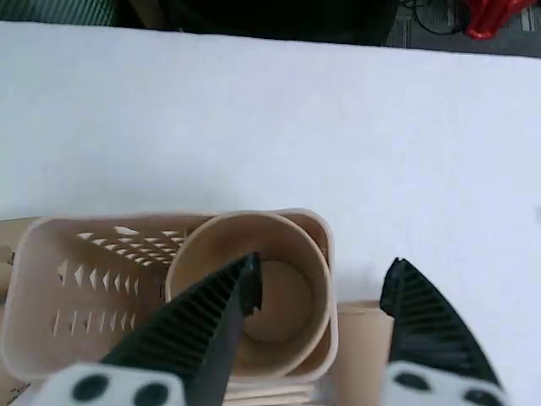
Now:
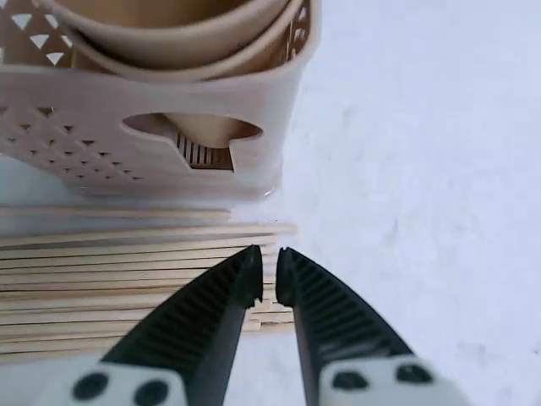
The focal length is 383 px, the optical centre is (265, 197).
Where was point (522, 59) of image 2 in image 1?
[520, 183]
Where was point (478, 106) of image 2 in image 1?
[483, 231]
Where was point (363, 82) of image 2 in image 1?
[379, 216]
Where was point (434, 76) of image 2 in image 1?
[441, 206]
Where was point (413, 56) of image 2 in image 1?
[420, 189]
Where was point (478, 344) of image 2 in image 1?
out of view
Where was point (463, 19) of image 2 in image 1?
[462, 151]
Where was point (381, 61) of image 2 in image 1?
[393, 196]
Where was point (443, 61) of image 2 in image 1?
[447, 192]
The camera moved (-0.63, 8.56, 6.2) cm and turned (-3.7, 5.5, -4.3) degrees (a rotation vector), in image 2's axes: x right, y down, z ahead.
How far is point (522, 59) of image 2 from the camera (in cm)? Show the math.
Same point in image 1: (520, 183)
Lens distortion: small
With the camera's turn undone = (520, 183) rotated by (3.7, -5.5, 4.3) degrees = (472, 176)
Shift in y = 176 - 59 = 117 px
Pixels from centre = 176 - 197 = -21 px
Depth = (focal length × move down - pixels from centre × move ahead) / shift = (383 × 8.56 - (-21) × 6.2) / 117 = (3278.48 - (-130.2)) / 117 = 3408.68 / 117 = 29.1 cm
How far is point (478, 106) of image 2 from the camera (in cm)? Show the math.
Same point in image 1: (483, 231)
Lens distortion: small
With the camera's turn undone = (483, 231) rotated by (3.7, -5.5, 4.3) degrees = (434, 219)
Shift in y = 219 - 106 = 113 px
Pixels from centre = 219 - 197 = 22 px
Depth = (focal length × move down - pixels from centre × move ahead) / shift = (383 × 8.56 - 22 × 6.2) / 113 = (3278.48 - 136.4) / 113 = 3142.08 / 113 = 27.8 cm
